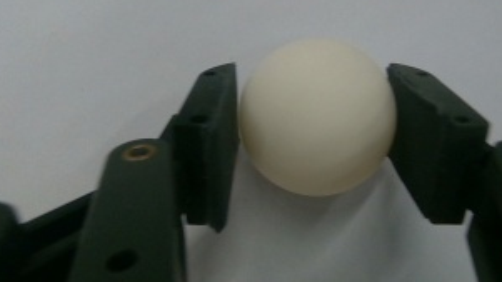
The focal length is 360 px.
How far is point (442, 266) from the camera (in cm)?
10.0
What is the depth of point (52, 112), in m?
0.107
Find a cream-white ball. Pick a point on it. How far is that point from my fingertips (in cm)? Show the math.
Where the fingertips would meet: at (304, 109), depth ≈ 10.8 cm
Cream-white ball: at (316, 104), depth ≈ 8.4 cm
Forward = object depth − fingertip depth = 8.4 − 10.8 = -2.4 cm
Right of the fingertips ≈ 0.2 cm
Down from the fingertips ≈ 0.0 cm
Total distance = √(forward² + right² + down²) = √((-2.4)² + 0.2² + 0.0²) = 2.4 cm
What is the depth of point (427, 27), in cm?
13.2
